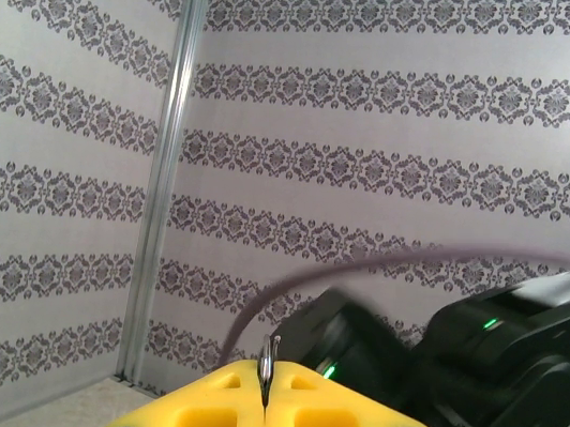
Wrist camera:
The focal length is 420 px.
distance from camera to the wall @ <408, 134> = 28 in
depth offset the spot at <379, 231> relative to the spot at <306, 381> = 25 in
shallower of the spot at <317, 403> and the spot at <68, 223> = the spot at <317, 403>
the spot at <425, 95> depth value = 28 in
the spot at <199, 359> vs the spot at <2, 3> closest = the spot at <2, 3>
